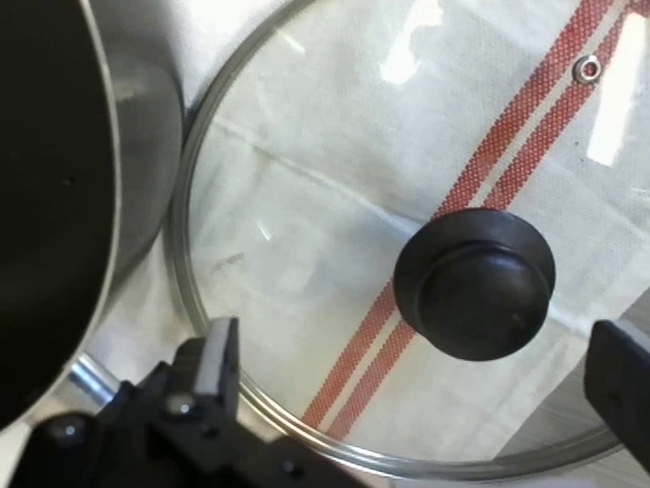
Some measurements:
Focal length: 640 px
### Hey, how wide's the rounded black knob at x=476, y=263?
56 mm

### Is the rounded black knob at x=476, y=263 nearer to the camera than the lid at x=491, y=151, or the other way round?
The rounded black knob

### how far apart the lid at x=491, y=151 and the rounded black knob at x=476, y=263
59 mm

